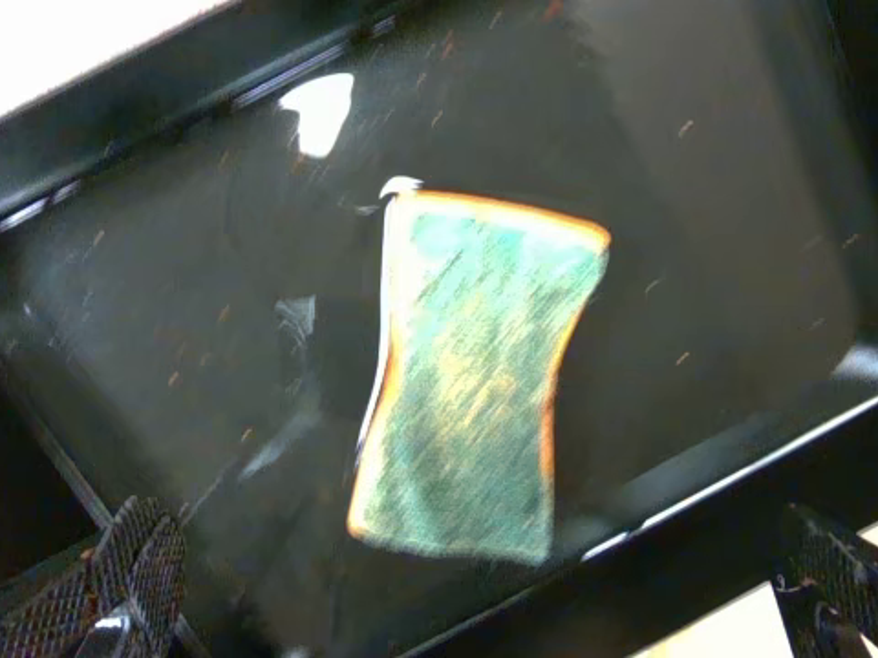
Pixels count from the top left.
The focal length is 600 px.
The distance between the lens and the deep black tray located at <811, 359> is 0.194 m.
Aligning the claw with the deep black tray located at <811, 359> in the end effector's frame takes 0.110 m right and 0.021 m down.
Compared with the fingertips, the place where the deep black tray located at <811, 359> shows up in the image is higher.
